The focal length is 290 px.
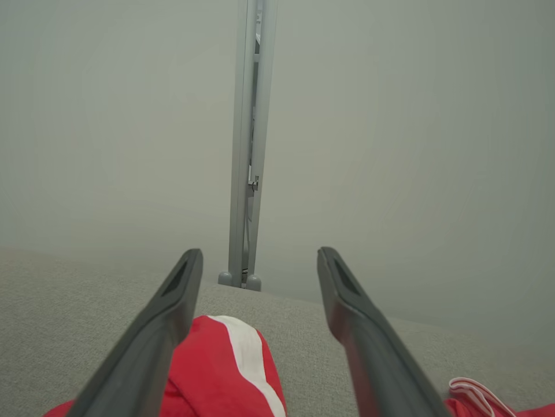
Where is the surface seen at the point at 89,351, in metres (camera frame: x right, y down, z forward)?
(-0.189, 0.144, 0.261)

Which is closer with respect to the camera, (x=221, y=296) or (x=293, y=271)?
(x=221, y=296)

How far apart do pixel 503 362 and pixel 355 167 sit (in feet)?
1.31

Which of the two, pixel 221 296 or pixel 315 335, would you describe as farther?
pixel 221 296

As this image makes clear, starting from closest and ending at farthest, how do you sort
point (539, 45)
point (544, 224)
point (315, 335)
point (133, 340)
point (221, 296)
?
point (133, 340)
point (315, 335)
point (221, 296)
point (539, 45)
point (544, 224)

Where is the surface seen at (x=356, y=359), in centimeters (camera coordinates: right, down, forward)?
(2.0, 3.8, 7.0)

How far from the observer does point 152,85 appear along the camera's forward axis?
64.6 cm

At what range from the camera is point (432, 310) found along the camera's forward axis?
654 millimetres

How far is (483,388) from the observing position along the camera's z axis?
0.26 m

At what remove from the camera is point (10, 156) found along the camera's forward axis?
30.08 inches

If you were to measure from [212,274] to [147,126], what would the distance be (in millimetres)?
400

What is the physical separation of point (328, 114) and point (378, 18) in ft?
0.59

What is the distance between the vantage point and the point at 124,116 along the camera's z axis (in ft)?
2.21

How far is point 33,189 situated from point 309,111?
80.8 centimetres

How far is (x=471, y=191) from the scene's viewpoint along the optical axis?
0.58 metres

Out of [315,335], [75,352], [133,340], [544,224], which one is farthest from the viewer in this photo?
[544,224]

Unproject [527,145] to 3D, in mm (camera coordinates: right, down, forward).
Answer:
(454, -115, 548)

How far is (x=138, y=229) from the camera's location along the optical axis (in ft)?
2.44

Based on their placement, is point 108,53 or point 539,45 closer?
point 539,45

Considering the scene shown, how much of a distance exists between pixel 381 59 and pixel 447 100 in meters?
0.14

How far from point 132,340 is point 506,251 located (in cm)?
73.1

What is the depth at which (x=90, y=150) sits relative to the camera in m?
0.71

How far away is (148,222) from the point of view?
2.406 feet
